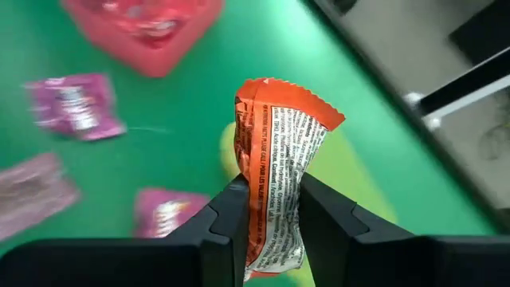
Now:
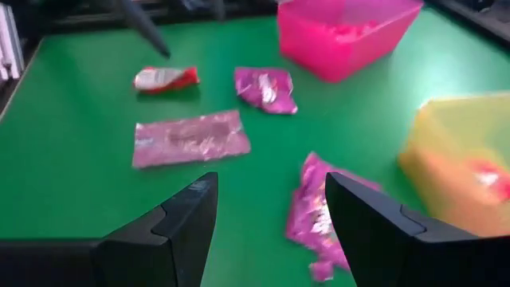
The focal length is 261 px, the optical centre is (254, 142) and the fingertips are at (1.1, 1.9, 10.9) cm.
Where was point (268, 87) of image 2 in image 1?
[82, 109]
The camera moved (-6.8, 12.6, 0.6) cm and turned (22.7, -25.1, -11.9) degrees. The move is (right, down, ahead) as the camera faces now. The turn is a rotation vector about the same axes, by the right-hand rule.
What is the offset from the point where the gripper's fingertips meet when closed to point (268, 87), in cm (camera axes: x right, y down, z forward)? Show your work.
In image 1: (82, 109)
Lens distortion: small
Corrected for the turn = (82, 109) rotated by (-22.7, 25.1, 11.9) degrees = (214, 193)
Parallax in y = 193 - 87 = 106 px
Pixels from centre = 193 - 142 = 51 px
Depth = (focal length × move down - pixels from centre × move ahead) / parallax = (261 × 12.6 - 51 × 0.6) / 106 = (3288.6 - 30.6) / 106 = 3258 / 106 = 30.7 cm
Right of the camera = (x - centre x) × depth / focal length = (268 - 254) × 30.7 / 261 = 1.6 cm
Down from the camera = (y - centre y) × depth / focal length = (87 - 142) × 30.7 / 261 = -6.5 cm
From the fingertips = (right, down, depth) - fingertips = (1.6, -6.5, 30.7) - (1.1, 1.9, 10.9) = (0.5, -8.4, 19.8) cm
If I closed now, would that point be between the fingertips? no
